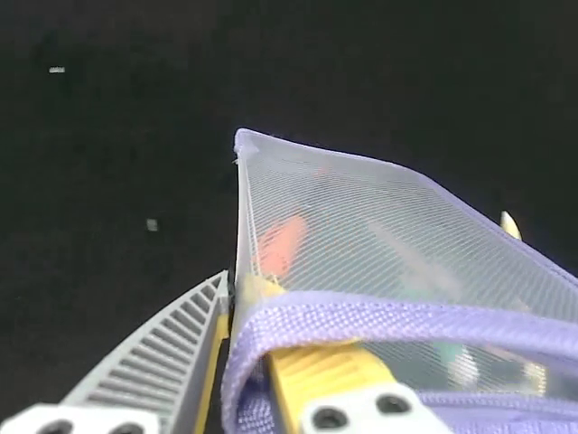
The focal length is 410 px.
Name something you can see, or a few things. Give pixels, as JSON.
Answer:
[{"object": "purple mesh pouch", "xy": [378, 254]}]

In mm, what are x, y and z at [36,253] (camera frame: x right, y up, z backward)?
(-152, -26, -259)

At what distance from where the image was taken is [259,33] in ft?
0.963

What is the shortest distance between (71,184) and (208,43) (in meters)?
0.132

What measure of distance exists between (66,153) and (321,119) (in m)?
0.174

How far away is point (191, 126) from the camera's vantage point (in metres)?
0.281

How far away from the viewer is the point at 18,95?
10.46 inches

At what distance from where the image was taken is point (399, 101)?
1.007 feet

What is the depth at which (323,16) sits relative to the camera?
30.2 cm

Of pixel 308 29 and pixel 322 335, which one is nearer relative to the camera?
pixel 322 335

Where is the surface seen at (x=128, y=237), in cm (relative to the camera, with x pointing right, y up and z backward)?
(-9.8, -1.7, -26.9)

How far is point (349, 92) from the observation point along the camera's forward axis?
0.988ft

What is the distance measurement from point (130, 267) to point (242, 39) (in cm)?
17.4

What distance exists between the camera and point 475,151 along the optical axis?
31.4cm

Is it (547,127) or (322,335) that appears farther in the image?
(547,127)

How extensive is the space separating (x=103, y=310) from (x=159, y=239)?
56 mm

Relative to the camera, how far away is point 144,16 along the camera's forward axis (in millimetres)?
281
